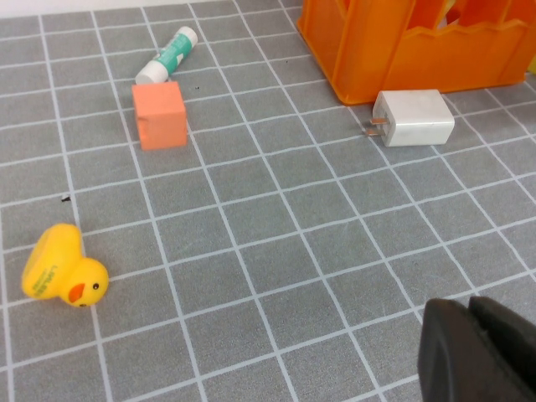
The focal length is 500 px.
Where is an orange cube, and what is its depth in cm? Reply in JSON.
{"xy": [159, 105], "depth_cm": 38.3}
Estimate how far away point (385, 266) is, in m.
0.356
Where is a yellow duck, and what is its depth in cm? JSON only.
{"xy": [56, 270], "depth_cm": 28.7}
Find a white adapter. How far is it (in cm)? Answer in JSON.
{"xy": [408, 117], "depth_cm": 42.0}
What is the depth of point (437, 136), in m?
0.432
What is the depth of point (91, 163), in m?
0.387
